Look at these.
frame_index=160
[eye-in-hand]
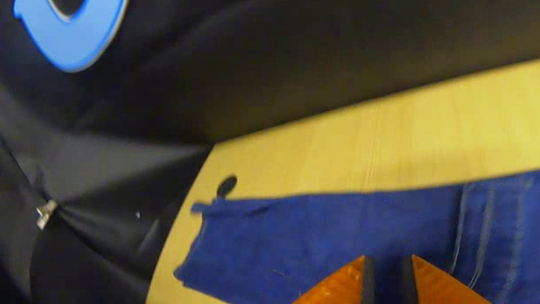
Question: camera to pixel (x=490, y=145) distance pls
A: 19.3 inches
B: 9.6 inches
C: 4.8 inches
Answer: B

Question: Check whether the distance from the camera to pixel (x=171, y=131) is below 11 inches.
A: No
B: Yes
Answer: A

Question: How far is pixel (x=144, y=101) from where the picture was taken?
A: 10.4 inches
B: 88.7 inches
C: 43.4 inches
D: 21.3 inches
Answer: D

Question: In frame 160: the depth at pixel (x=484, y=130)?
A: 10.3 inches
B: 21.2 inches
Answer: A

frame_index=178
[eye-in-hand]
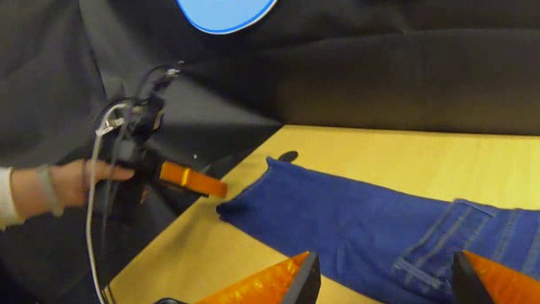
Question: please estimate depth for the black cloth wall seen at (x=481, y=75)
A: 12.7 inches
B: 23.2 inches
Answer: A

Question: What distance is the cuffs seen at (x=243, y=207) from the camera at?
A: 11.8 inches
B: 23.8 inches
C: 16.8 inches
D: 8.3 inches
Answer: B

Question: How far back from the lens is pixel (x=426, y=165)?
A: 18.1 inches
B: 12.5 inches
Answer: A

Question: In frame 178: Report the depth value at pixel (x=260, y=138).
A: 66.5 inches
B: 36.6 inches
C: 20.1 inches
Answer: B

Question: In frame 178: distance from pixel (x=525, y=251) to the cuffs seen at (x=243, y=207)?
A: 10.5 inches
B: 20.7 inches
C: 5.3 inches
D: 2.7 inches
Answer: B

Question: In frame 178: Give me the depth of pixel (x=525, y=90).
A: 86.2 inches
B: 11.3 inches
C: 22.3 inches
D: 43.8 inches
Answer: B

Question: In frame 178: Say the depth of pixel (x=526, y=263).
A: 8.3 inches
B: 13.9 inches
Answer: A

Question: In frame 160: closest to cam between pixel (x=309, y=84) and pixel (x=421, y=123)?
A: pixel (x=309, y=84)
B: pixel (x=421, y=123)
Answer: B

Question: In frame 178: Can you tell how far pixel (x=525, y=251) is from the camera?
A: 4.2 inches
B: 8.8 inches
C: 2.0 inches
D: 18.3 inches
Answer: B

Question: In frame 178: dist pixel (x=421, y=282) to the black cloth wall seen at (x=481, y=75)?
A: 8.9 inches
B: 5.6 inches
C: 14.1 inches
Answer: C

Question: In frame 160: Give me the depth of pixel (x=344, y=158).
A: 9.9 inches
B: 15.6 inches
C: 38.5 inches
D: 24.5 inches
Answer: B

